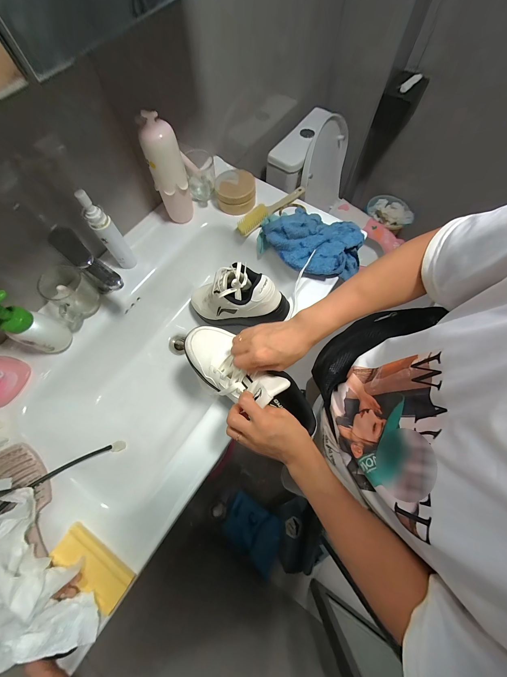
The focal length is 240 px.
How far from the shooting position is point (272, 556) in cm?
91.5

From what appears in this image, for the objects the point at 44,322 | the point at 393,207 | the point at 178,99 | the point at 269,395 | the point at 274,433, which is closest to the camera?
the point at 274,433

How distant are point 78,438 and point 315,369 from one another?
1.639ft

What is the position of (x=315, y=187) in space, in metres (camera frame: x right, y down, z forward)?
(0.336, -0.795, 1.313)

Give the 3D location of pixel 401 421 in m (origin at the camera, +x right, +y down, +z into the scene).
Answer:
(0.162, 0.091, 0.250)

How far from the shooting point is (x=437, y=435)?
202 mm

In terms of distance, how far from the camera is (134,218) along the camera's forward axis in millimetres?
799

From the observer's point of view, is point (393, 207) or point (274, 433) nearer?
point (274, 433)

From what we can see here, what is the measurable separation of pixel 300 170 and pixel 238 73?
34.2 centimetres

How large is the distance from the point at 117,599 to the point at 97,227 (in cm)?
62.9

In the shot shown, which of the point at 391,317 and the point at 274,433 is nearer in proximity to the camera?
the point at 274,433

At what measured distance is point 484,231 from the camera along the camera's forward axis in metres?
0.233

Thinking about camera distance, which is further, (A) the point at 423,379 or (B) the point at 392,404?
(B) the point at 392,404

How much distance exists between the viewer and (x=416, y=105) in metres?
1.058

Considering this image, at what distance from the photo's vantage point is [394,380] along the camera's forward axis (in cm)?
26.8

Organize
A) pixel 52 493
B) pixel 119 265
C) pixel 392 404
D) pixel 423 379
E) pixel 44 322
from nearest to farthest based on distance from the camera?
pixel 423 379
pixel 392 404
pixel 52 493
pixel 44 322
pixel 119 265

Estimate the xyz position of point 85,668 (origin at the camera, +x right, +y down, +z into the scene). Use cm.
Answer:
(-26.2, 51.9, 35.4)

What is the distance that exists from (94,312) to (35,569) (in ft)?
1.459

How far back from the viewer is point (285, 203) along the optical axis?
0.659 meters

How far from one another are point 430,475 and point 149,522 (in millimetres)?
438

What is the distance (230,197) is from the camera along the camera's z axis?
623 mm

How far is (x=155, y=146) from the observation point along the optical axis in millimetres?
497

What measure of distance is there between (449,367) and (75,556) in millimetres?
575
